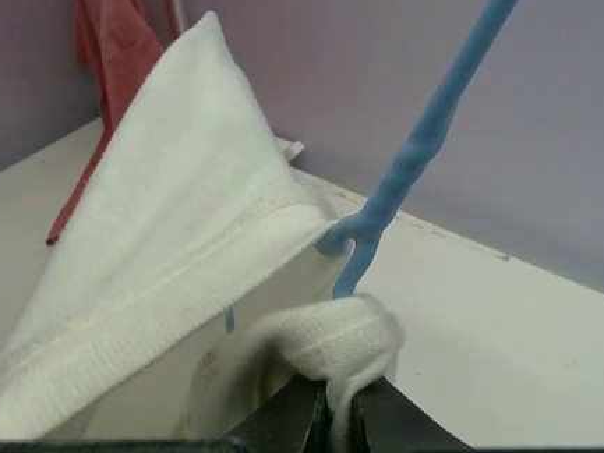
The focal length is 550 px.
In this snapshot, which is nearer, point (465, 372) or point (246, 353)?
point (246, 353)

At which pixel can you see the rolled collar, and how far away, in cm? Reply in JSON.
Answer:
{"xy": [328, 333], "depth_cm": 10.1}

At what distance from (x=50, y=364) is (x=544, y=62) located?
57.0cm

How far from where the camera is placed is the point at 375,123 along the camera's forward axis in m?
0.72

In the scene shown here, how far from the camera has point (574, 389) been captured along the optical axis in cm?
51.4

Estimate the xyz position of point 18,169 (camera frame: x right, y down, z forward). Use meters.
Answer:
(-0.397, -0.079, 0.808)

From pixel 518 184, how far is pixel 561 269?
0.12m

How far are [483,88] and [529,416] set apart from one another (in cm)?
35.2

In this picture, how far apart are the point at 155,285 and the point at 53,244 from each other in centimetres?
63.6

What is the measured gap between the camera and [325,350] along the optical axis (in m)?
0.10

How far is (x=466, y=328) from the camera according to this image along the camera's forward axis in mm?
576

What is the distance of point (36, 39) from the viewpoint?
2.707 feet

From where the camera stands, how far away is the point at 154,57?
0.47 meters

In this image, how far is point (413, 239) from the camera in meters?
0.68

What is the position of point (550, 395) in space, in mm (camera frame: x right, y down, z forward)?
(245, 166, 511)

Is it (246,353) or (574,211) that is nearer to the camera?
(246,353)

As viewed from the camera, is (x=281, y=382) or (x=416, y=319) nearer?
(x=281, y=382)

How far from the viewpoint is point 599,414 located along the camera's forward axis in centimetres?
49.3
